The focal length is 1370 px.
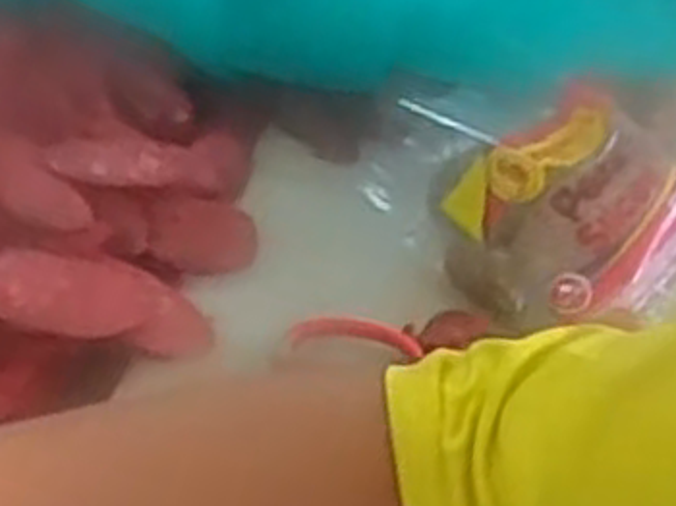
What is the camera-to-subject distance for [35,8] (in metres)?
0.777

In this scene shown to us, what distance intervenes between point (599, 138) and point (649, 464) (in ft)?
1.420

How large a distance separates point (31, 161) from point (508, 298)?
0.249m

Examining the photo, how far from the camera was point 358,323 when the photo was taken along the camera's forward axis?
0.683 meters

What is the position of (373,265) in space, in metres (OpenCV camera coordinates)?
(0.019, 0.007, 0.740)

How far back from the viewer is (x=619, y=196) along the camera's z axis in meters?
0.704

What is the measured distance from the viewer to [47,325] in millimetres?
654

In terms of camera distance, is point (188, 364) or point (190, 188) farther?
point (190, 188)

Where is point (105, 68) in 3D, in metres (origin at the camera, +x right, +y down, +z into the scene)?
(-0.126, -0.100, 0.774)

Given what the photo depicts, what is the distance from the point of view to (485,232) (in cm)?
70.3

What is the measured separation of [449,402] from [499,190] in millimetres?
346

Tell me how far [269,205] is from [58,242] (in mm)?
121

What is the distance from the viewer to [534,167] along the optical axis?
70.3 centimetres

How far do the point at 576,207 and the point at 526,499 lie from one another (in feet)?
1.241

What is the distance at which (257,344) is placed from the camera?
0.692 metres

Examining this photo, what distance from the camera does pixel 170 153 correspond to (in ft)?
2.452

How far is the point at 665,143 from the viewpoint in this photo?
76.2 centimetres

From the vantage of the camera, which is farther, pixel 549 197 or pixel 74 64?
pixel 74 64

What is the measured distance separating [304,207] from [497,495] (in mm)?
432

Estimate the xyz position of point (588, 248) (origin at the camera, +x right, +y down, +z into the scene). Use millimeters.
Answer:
(127, -3, 693)
